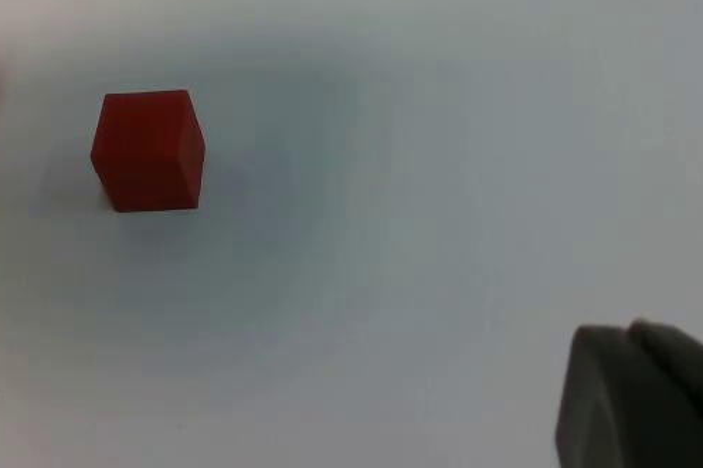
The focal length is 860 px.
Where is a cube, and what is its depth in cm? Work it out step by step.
Location: (148, 151)
Edges: (144, 93), (151, 210)
Size in the image = √((151 - 144)² + (210 - 93)²) = 117 px
Actual size ≈ 6.8 cm
Distance = focal length × actual size / size in the image = 860 × 6.8 / 117 = 50.0 cm
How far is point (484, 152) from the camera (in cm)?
50.2
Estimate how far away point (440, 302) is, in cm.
44.3
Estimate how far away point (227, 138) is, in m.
0.54
